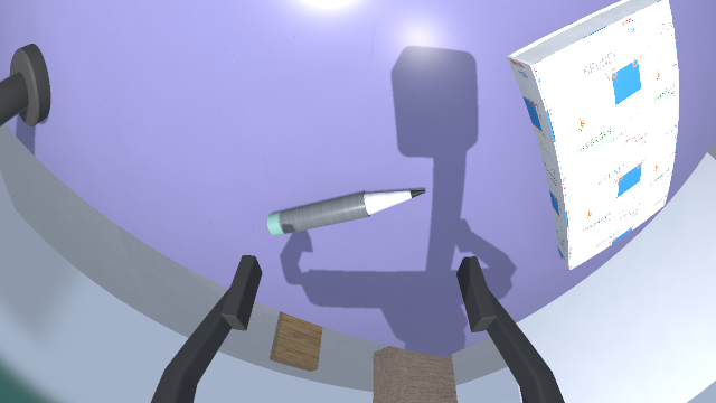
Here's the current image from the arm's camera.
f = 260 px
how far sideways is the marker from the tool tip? Roughly 1.6 cm left.
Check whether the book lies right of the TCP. yes
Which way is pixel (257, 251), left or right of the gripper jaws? Left, that's it.
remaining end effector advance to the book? Around 3.4 cm forward.
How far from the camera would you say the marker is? 17.2 cm, roughly.
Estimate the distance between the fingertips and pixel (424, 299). It measures 17.1 cm.
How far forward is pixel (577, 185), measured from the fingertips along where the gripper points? That'd be 3.4 cm.
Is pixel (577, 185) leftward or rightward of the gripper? Pixel (577, 185)? right.
